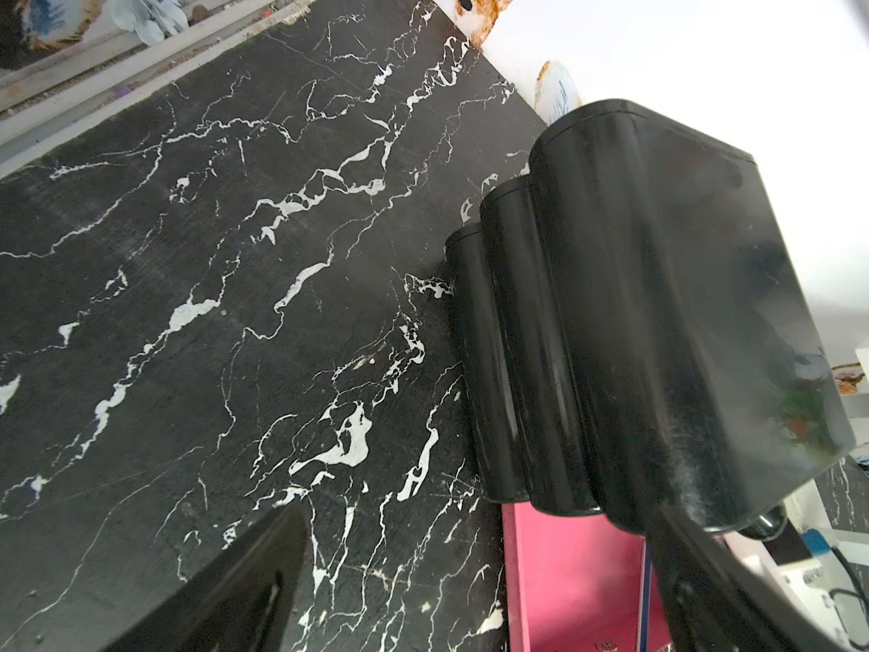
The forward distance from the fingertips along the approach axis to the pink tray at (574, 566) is 4.8 in.
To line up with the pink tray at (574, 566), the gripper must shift right.
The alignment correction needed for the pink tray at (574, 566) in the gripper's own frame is 3.2 in right and 8.8 in down.
